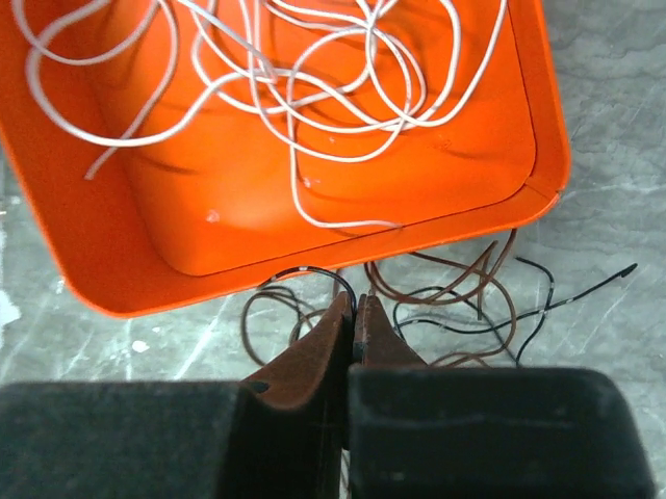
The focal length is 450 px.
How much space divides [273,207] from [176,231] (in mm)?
51

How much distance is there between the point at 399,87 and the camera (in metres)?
0.186

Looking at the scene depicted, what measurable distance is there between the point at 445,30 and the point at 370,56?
1.41 inches

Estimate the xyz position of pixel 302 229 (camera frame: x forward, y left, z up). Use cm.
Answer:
(21.0, 1.4, 0.9)

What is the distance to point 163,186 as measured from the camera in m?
0.221

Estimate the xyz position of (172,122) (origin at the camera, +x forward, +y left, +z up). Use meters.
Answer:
(0.211, 0.072, 0.058)

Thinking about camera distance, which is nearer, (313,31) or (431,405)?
(431,405)

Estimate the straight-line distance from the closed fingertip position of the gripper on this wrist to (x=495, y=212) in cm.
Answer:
6.3

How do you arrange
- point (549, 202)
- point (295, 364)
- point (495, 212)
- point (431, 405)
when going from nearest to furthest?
point (431, 405), point (295, 364), point (549, 202), point (495, 212)

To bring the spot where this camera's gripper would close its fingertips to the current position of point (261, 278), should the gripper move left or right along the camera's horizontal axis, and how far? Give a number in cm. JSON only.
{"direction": "left", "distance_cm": 3.5}

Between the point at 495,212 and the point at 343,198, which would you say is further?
the point at 343,198

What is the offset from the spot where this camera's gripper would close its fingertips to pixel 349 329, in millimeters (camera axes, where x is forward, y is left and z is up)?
(-41, 5, -1)

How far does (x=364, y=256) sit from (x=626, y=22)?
0.450 ft

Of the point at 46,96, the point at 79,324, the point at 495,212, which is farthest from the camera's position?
the point at 79,324

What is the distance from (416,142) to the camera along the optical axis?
0.190 m

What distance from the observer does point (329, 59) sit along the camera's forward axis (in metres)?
0.188

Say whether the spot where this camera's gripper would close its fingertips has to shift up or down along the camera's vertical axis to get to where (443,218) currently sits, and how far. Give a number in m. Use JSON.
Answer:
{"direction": "up", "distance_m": 0.031}

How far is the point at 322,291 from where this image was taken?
0.220 metres

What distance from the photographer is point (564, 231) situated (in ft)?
0.613

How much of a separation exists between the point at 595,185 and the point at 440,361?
10.6 cm

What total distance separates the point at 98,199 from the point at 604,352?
0.770 ft

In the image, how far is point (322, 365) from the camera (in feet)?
0.279

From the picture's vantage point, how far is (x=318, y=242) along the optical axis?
21.0 centimetres

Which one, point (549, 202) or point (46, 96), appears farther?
point (46, 96)

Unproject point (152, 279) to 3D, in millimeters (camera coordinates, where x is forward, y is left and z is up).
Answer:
(213, 81, -13)

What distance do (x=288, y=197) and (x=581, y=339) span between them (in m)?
0.149

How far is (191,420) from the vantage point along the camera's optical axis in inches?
1.28
